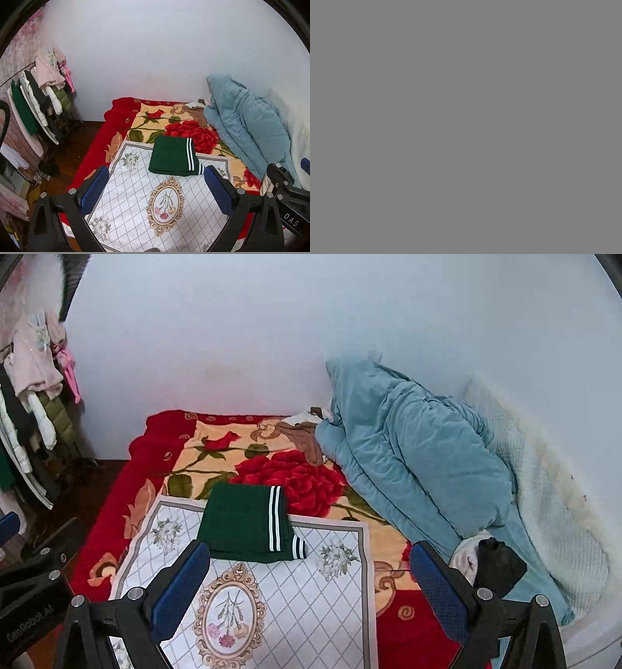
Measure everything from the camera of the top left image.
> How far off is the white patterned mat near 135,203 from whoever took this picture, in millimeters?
Its depth is about 712mm.
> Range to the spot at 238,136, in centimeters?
95.8cm from the camera.
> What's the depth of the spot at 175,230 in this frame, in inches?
Somewhere near 23.1in.
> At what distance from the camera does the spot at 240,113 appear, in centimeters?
Estimated at 100.0cm.
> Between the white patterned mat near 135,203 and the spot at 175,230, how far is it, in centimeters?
Estimated: 34.4cm.
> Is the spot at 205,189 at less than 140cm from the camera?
yes
